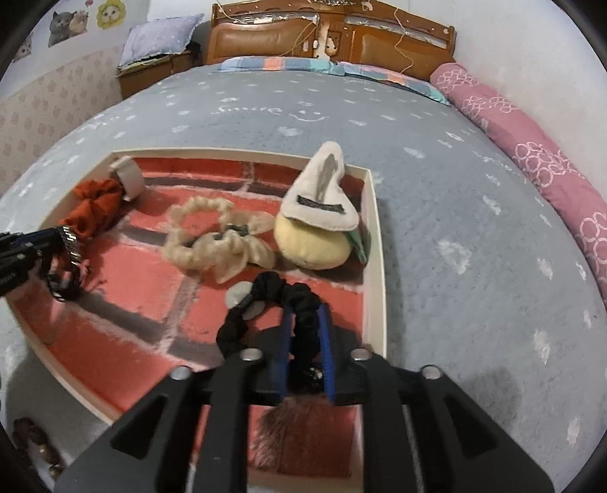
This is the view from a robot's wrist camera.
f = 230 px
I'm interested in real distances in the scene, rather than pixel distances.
> What's the distance between the spot at (469, 105) and the spot at (213, 306)? Round it.
1.25 meters.
> At which pixel can you see the cream-walled tray, and how far away, in m? It may not be in the frame, in which case answer 'skip'.
(375, 242), 0.15 meters
> Tell me how far into the scene the white hat sits, measured from the camera. Round it. It may not be in the frame, in which case answer 'skip'.
0.18 meters.
> Checking: how far is the spot at (441, 401) from my camera right now? Round it.
0.05 meters.
